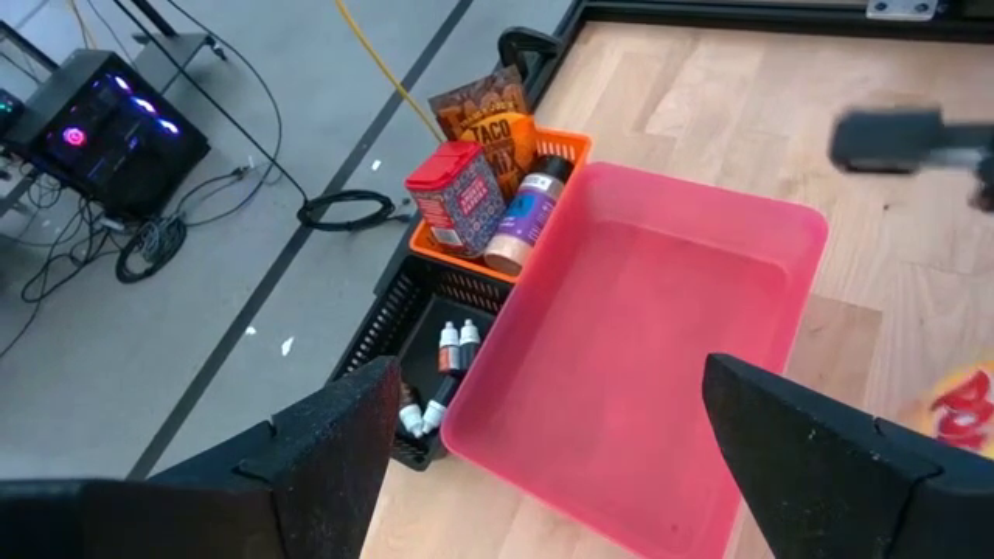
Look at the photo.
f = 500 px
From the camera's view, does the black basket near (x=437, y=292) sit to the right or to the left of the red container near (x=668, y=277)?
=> left
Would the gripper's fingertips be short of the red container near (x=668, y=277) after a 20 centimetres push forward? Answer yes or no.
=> Yes.
